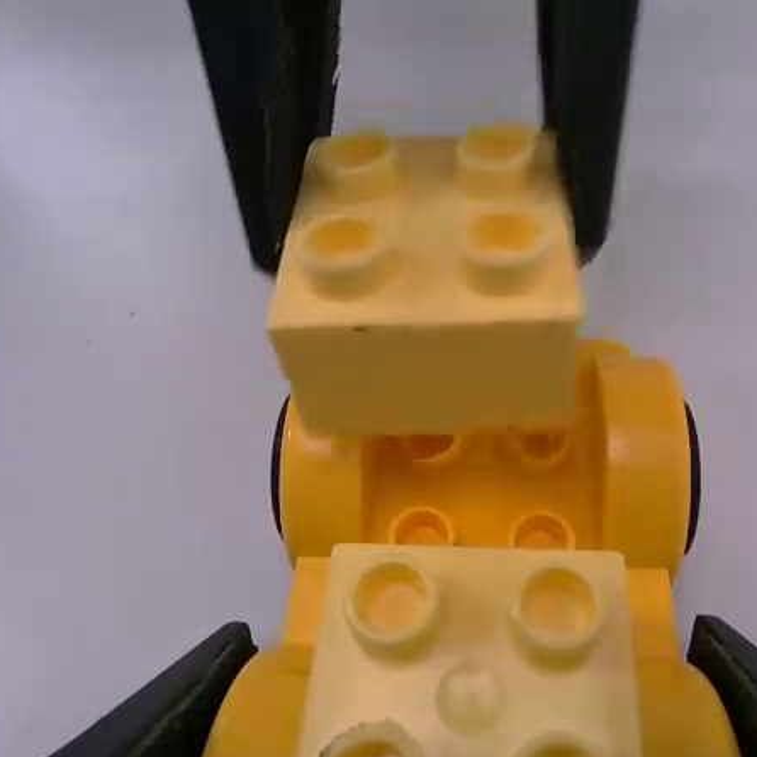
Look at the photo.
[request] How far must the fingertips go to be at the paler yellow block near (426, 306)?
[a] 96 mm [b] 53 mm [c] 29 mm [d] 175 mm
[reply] b
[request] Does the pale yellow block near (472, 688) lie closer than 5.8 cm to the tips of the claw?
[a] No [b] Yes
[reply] b
